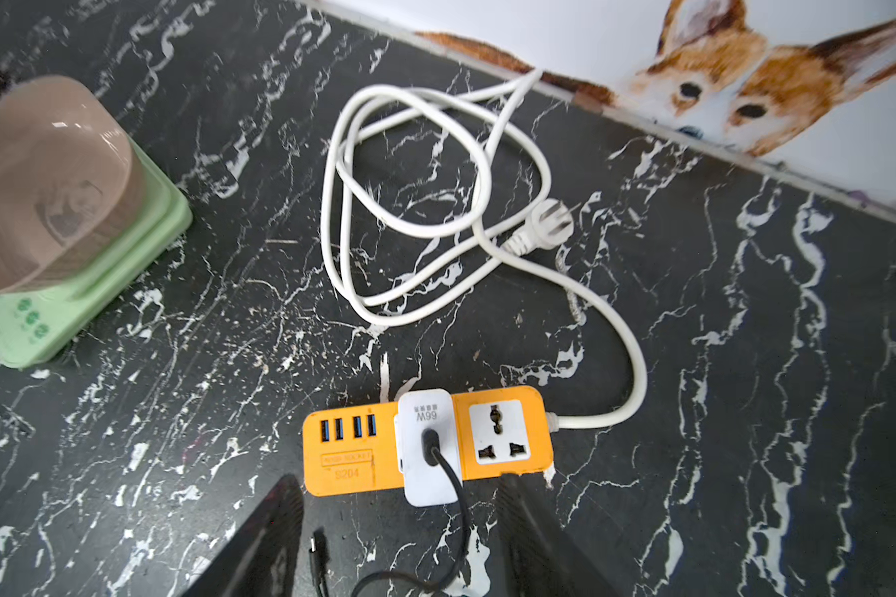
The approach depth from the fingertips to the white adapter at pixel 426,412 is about seven centimetres.
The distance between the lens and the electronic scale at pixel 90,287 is twenty-seven centimetres.
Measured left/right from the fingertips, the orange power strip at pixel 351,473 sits three centimetres to the left.
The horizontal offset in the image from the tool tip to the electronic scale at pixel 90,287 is twenty-five centimetres to the left.
